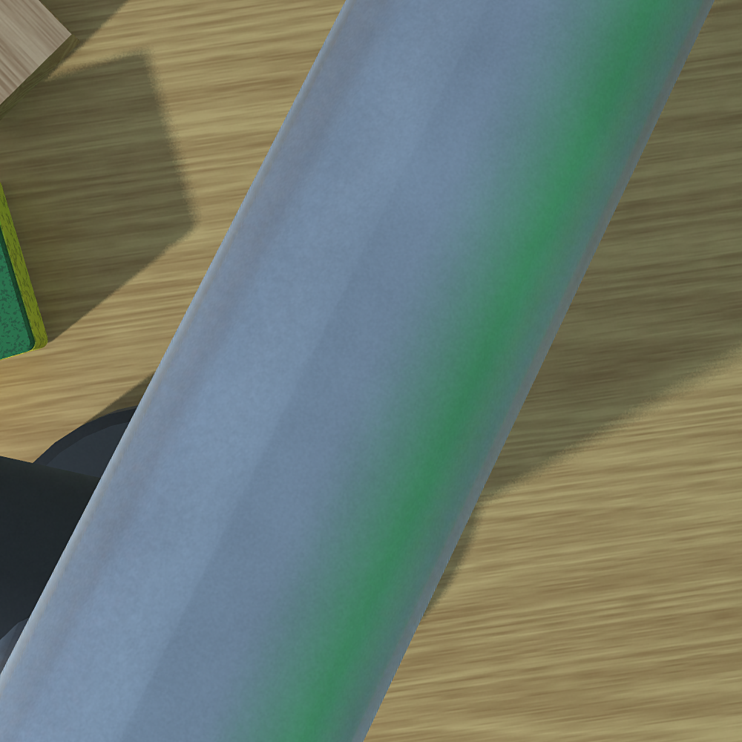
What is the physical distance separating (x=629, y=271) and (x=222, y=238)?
0.487ft

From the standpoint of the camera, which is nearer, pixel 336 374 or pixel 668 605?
pixel 336 374

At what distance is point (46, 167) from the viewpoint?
0.82 m

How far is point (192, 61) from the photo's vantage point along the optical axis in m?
0.82

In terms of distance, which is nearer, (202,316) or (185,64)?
(202,316)

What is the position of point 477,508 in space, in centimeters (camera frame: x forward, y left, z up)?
(82.6, -3.9, -5.0)

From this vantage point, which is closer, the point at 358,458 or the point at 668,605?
the point at 358,458

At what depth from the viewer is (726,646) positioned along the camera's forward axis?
0.83 metres

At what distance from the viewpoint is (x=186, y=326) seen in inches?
18.47

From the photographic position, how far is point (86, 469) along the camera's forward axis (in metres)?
0.79

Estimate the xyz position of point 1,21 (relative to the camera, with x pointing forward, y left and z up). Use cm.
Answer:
(79.4, 13.0, 12.3)

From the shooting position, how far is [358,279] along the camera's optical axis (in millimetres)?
448

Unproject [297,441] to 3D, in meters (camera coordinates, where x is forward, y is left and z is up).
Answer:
(0.441, 0.014, -0.014)

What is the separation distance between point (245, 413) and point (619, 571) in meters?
0.41

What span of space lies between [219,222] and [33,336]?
0.08 meters

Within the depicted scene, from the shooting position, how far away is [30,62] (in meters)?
0.80

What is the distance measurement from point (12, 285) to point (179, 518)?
0.36 m

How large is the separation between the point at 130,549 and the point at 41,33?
1.281 feet

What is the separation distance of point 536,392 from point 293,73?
14.6cm

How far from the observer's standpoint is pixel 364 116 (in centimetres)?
46.0

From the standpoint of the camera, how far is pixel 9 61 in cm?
79.5
